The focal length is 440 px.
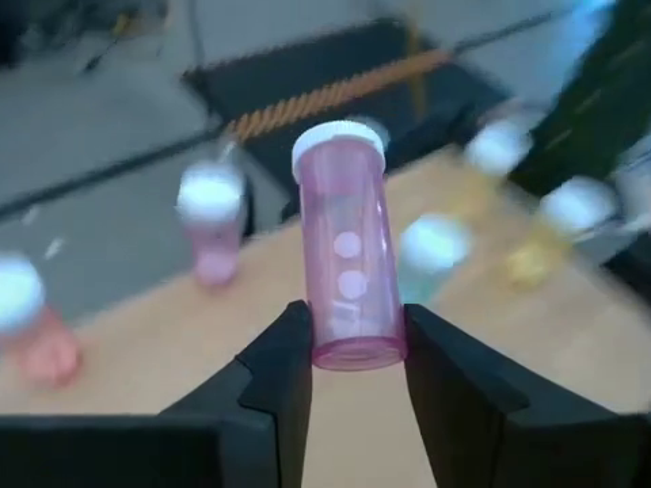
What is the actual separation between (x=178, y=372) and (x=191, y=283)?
0.158 ft

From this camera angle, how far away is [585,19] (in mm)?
3077

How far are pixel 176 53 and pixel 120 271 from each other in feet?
4.30

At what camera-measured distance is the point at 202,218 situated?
7.30 inches

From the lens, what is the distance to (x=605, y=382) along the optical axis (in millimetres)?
229

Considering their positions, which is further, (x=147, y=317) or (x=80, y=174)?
(x=80, y=174)

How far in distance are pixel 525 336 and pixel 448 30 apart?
2.88 metres

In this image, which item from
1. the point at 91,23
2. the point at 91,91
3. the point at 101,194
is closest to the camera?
the point at 101,194

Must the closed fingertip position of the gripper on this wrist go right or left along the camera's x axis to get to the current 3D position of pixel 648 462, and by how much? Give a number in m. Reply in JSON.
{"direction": "right", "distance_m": 0.018}

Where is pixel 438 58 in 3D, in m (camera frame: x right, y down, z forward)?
(0.632, -1.036, 2.472)

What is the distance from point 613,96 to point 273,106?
72.34 inches

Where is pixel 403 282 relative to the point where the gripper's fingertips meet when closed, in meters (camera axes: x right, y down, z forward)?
(0.029, -0.002, 0.100)

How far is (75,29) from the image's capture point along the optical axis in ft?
6.95

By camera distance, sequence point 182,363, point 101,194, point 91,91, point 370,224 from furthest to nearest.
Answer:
1. point 91,91
2. point 101,194
3. point 182,363
4. point 370,224

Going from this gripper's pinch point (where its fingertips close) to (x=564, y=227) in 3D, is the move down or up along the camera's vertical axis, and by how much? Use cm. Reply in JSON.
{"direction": "up", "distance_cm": 2.9}

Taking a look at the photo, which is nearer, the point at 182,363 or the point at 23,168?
the point at 182,363

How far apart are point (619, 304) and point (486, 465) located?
252mm

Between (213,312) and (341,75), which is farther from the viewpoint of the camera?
(341,75)

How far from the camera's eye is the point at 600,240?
0.32 metres

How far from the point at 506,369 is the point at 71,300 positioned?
56.66 inches

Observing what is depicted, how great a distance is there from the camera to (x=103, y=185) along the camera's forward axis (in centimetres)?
156.6

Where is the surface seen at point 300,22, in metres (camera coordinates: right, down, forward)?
(-0.146, -1.275, 2.522)

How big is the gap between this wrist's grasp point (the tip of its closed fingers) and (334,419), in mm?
104

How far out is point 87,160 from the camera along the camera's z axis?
5.332 ft

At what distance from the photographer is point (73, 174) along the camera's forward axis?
1.58m

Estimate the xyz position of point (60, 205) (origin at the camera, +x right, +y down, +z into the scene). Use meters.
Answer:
(-0.913, -0.133, 1.480)

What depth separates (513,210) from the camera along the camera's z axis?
0.30 m
